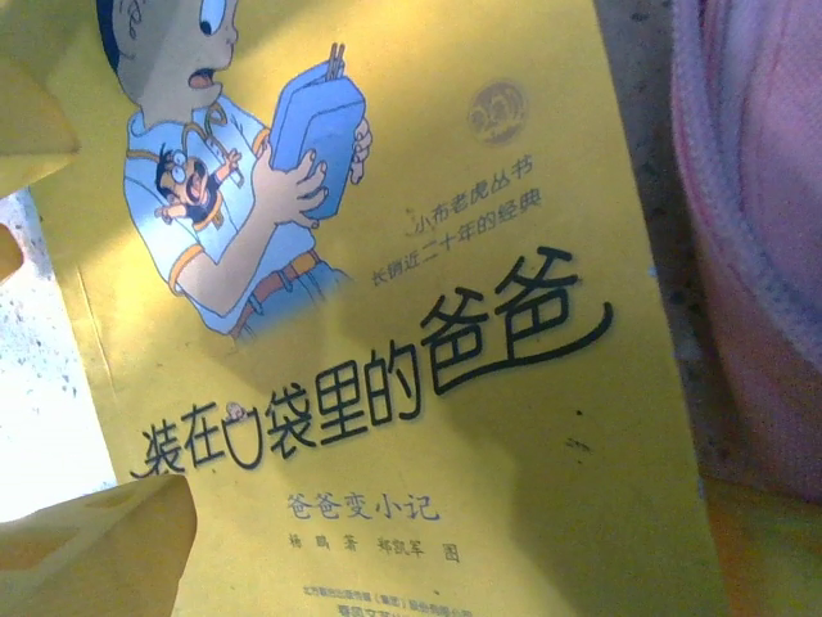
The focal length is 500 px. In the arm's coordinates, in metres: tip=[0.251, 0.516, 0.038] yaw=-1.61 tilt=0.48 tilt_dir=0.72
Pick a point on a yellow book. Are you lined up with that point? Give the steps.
Yellow book: pixel (343, 225)
Where the gripper would land: (424, 495)
Offset right in the image ≈ -0.017 m
Offset up in the image ≈ 0.051 m
Image right, in the arm's axes = (cos(yaw), sin(yaw)) = (cos(-1.61), sin(-1.61)) = (-0.039, -0.999)
Image up, in the arm's axes = (-sin(yaw), cos(yaw)) = (0.999, -0.039)
Move = offset right × image right + offset up × image up = -0.017 × (-0.039, -0.999) + 0.051 × (0.999, -0.039) = (0.052, 0.015) m
Target = tip + move = (0.251, 0.516) + (0.052, 0.015) = (0.303, 0.531) m
Distance to move = √(0.052² + 0.015²) = 0.054 m
Lined up (within 0.02 m)? 0.054 ≥ 0.02, so no
